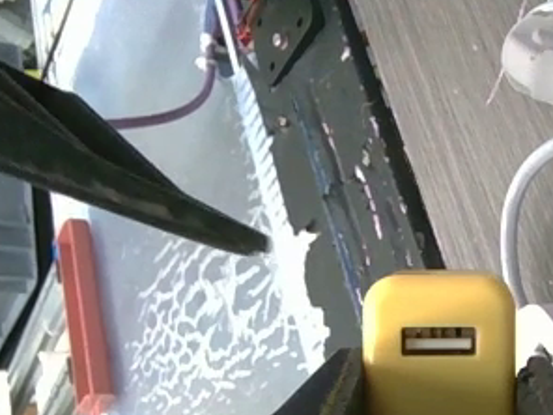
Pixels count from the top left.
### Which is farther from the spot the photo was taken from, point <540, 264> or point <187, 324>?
That's point <187, 324>.

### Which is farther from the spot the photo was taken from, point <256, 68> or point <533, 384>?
That's point <256, 68>.

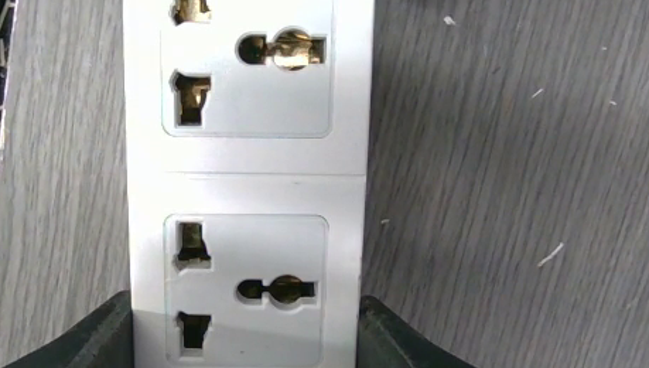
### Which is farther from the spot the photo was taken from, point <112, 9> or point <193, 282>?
That's point <112, 9>.

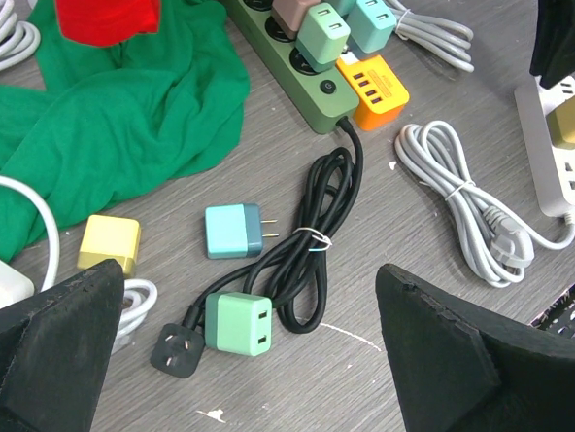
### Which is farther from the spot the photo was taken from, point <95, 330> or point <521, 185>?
That's point <521, 185>.

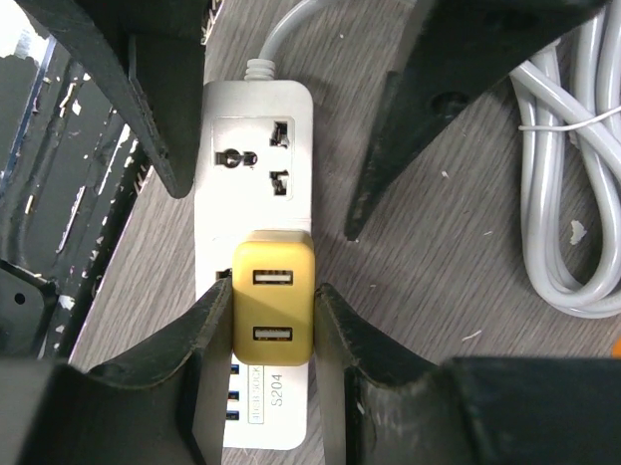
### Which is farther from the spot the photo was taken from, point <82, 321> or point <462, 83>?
That's point <82, 321>.

